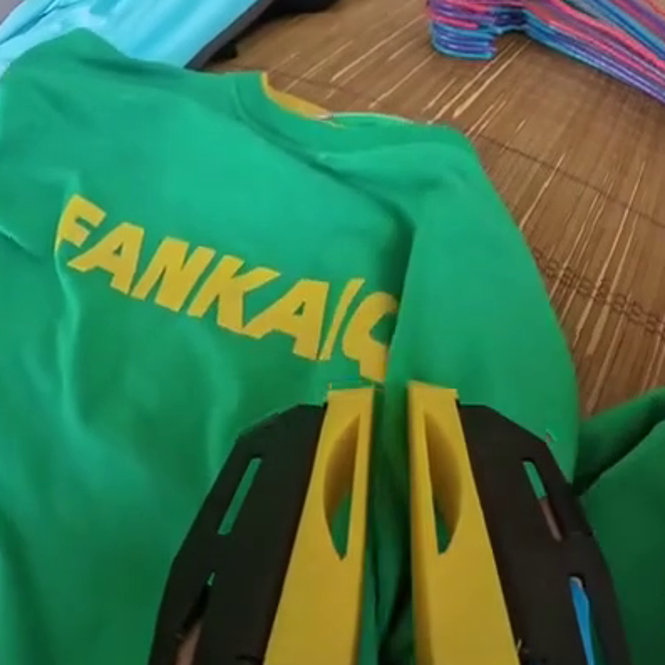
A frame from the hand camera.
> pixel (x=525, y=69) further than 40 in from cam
no
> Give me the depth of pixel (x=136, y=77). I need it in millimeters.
373
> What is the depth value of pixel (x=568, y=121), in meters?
0.373
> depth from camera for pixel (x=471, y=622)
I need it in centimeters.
5.8
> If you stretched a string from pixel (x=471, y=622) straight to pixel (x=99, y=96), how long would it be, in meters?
0.447
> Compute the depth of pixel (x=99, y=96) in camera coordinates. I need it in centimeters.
35.6
